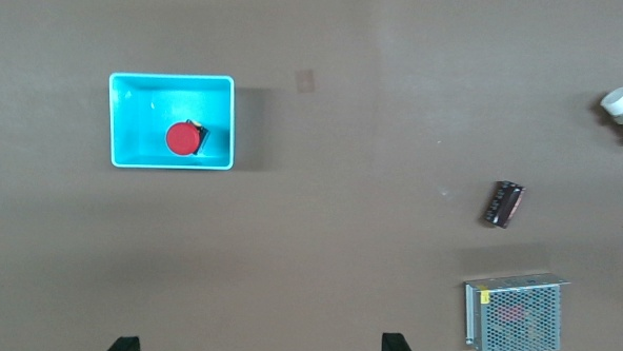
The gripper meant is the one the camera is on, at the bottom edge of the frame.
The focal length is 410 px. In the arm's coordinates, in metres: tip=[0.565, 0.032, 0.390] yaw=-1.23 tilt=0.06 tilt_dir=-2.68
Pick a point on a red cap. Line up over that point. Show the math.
Red cap: at (184, 133)
Going straight down, the gripper lands at: (280, 193)
Error right in the image ~ -0.108 m
Error up in the image ~ 0.084 m
Image right, in the arm's axes = (cos(yaw), sin(yaw)) = (cos(-1.23), sin(-1.23)) = (0.334, -0.942)
Image up, in the arm's axes = (-sin(yaw), cos(yaw)) = (0.942, 0.334)
Move = error right * image right + error up * image up = -0.108 * (0.334, -0.942) + 0.084 * (0.942, 0.334) = (0.043, 0.130) m
Target = tip + move = (0.565, 0.032) + (0.043, 0.130) = (0.608, 0.162) m
Distance to move = sqrt(0.043**2 + 0.130**2) = 0.137 m
Lined up before the move (within 0.02 m)? 0.137 >= 0.02, so no
